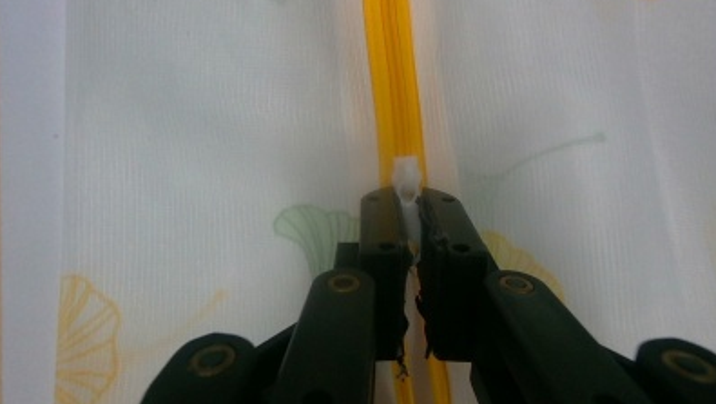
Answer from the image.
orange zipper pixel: (396,87)
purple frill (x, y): Purple frill not visible
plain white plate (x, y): Plain white plate not visible
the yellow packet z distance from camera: Not in the image
